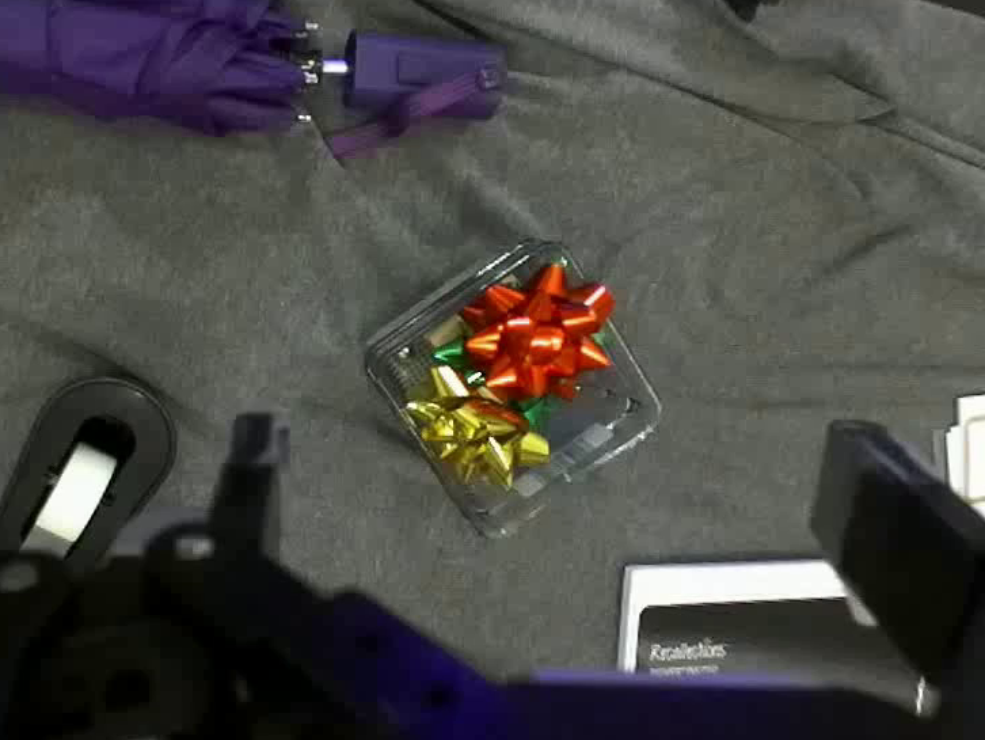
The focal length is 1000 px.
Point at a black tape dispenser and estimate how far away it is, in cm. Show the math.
Location: (97, 454)
Endpoints: (24, 451), (144, 503)
Span in the image = sqrt((144 - 24)^2 + (503 - 451)^2) = 131 px
True span ≈ 5.9 cm
Distance from the camera = focal length * true span / span in the image = 1000 * 5.9 / 131 = 45.0 cm
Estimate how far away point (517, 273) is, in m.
0.522
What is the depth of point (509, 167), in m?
0.527
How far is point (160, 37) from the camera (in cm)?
43.5
